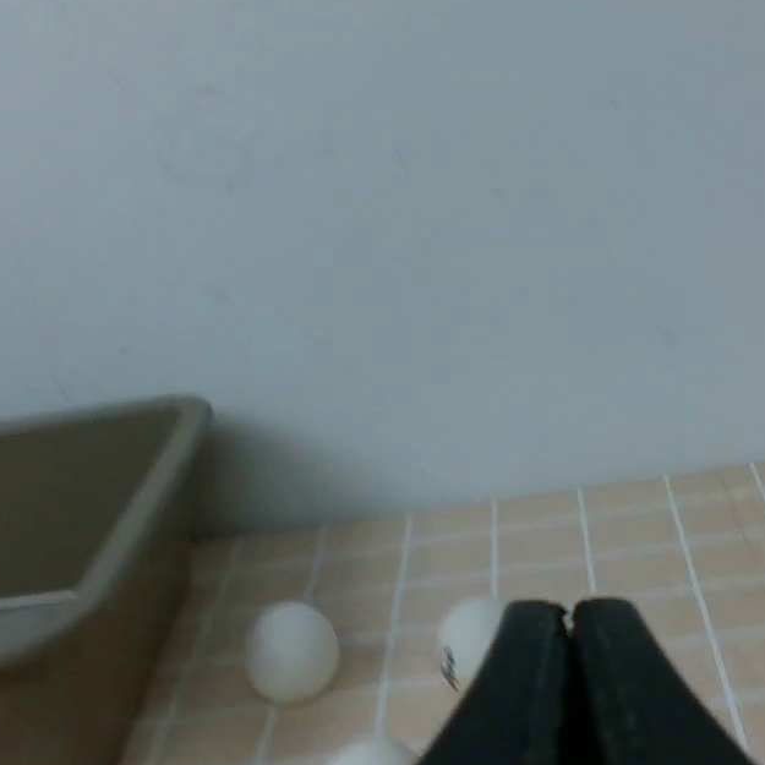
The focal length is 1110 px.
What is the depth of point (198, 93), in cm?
53.6
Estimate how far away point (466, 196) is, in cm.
55.7
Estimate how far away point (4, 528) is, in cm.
58.9
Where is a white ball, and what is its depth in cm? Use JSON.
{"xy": [294, 648], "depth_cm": 45.9}
